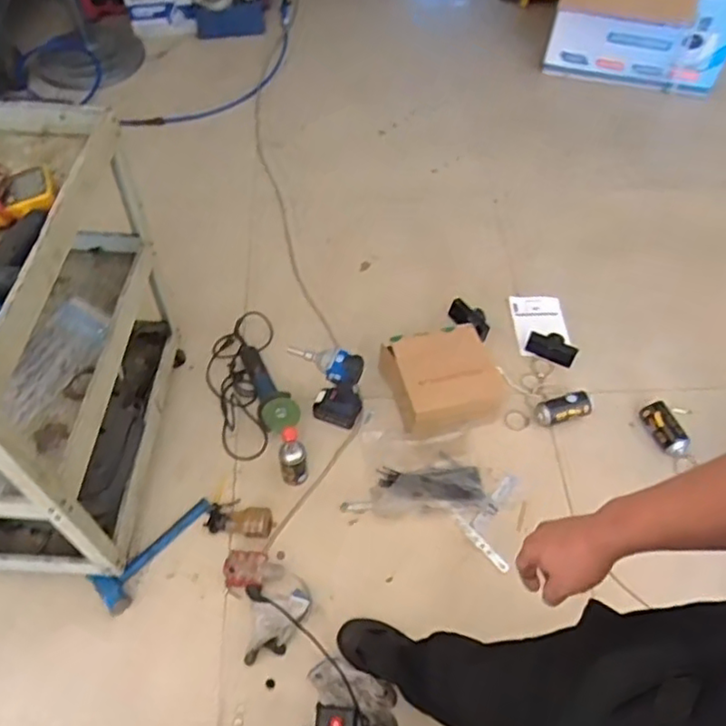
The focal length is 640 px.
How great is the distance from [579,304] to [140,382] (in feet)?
4.256

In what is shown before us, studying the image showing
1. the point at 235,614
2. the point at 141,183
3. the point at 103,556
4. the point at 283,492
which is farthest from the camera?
the point at 141,183

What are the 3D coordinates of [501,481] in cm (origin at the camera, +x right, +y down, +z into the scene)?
(34.1, 29.4, 158.3)

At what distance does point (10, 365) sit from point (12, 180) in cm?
37.1

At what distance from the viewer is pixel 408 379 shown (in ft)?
5.129

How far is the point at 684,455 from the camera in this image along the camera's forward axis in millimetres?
1631

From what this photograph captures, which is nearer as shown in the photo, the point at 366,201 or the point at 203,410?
the point at 203,410

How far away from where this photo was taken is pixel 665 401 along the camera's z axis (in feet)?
5.831

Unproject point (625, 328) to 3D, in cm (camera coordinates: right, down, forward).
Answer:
(77.4, -10.1, 192.7)

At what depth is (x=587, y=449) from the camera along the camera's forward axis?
1.632 m

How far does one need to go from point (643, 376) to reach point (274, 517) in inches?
42.60

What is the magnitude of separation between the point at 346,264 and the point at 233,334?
0.430 meters

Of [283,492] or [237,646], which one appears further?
[283,492]

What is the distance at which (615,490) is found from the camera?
1.584 meters

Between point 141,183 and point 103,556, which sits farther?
point 141,183

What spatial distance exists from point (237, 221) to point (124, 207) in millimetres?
675

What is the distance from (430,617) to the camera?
54.57 inches

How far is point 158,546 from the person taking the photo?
143.0 cm

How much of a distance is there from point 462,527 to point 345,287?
2.681 feet

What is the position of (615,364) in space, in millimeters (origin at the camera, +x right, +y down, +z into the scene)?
(700, 6, 1806)

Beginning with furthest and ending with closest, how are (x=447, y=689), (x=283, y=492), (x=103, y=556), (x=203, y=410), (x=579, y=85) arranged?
(x=579, y=85) > (x=203, y=410) > (x=283, y=492) > (x=103, y=556) > (x=447, y=689)

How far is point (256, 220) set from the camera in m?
2.036

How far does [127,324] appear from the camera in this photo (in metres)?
1.301
